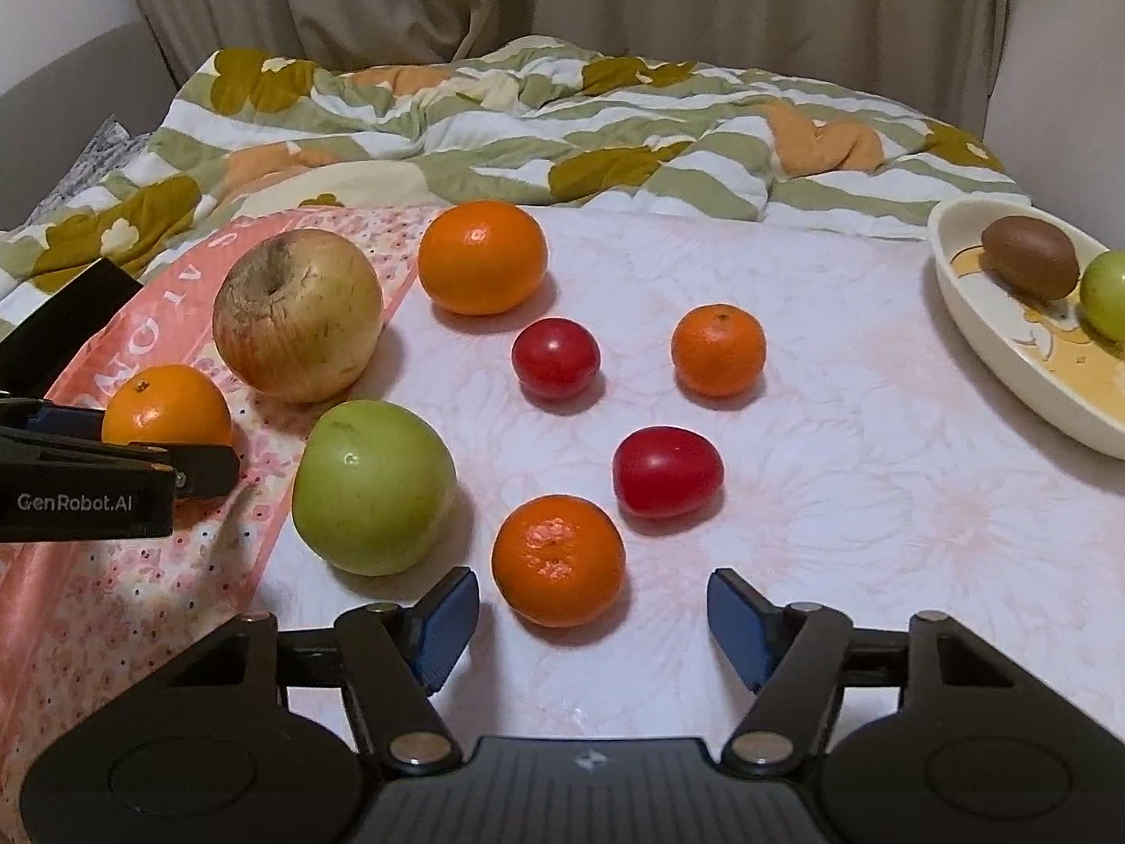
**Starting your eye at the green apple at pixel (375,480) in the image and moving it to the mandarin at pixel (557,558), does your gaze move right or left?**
right

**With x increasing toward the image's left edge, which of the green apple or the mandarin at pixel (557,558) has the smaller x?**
the mandarin

